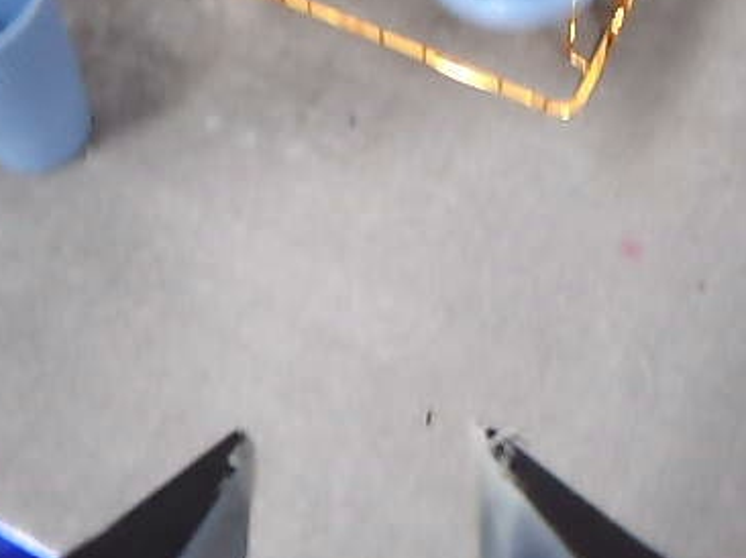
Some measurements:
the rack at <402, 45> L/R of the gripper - right
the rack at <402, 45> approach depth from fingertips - 0.40 meters
